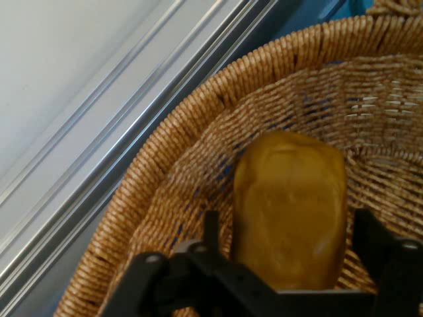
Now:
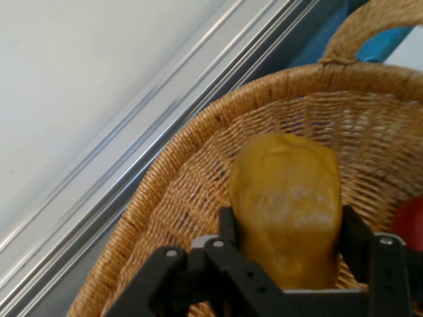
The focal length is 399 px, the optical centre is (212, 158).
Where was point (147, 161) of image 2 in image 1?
[124, 148]
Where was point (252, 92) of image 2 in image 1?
[269, 59]
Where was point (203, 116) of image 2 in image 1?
[201, 96]
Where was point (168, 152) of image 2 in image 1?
[152, 151]
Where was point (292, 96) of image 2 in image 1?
[325, 62]
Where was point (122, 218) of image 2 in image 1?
[90, 248]
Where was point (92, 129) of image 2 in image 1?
[52, 108]
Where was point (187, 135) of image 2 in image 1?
[178, 124]
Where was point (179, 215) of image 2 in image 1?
[170, 230]
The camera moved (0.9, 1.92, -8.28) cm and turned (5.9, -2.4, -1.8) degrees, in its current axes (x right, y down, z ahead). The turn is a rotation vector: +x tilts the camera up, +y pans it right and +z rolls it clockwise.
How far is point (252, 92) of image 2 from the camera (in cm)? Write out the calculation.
In image 1: (269, 59)
Lens distortion: small
Without the rotation = (269, 59) rotated by (-5.9, 2.4, 1.8) degrees = (287, 103)
Shift in x = 287 - 252 = 35 px
Pixels from centre = 287 - 212 = 75 px
Depth = (focal length * move right - pixels from centre * move ahead) / shift = (399 * 0.9 - 75 * (-8.28)) / 35 = (359.1 - (-621)) / 35 = 980.1 / 35 = 28.0 cm
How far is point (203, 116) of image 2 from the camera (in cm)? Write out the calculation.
In image 1: (201, 96)
Lens distortion: small
Without the rotation = (201, 96) rotated by (-5.9, 2.4, 1.8) degrees = (219, 138)
Shift in y = 138 - 116 = 22 px
Pixels from centre = 138 - 158 = -20 px
Depth = (focal length * move down - pixels from centre * move ahead) / shift = (399 * 1.92 - (-20) * (-8.28)) / 22 = (766.08 - 165.6) / 22 = 600.48 / 22 = 27.3 cm
